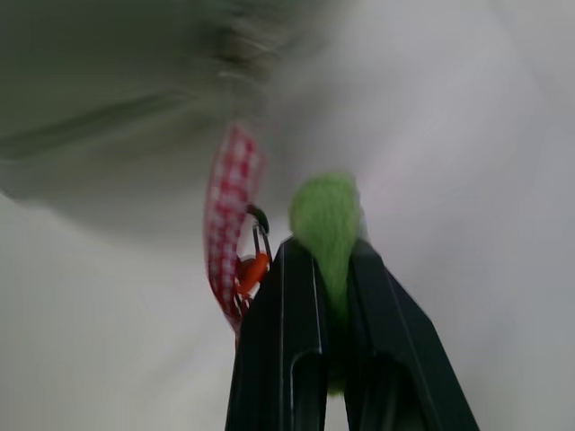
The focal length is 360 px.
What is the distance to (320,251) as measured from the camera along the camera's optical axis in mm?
74

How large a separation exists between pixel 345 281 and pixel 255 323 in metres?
0.020

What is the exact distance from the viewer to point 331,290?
0.070 metres

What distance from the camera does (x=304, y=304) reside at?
0.063m

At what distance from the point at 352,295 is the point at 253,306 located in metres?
0.019

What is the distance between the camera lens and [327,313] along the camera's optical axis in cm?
6.7

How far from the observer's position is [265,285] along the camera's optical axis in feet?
0.224

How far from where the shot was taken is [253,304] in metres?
0.065

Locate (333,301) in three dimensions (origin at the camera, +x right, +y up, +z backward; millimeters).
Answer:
(10, -17, -69)

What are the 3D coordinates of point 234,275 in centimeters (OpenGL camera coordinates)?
(-1.2, -1.5, -8.9)

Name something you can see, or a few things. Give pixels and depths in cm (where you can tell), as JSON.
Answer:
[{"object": "red-and-white checked ribbon", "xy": [226, 206]}, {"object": "small orange clip", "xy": [252, 270]}, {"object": "green plush keychain", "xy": [327, 215], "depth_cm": 7.8}]

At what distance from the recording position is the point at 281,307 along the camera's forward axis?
0.063 meters

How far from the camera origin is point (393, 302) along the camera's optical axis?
0.212 ft

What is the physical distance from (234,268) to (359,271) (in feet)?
0.110
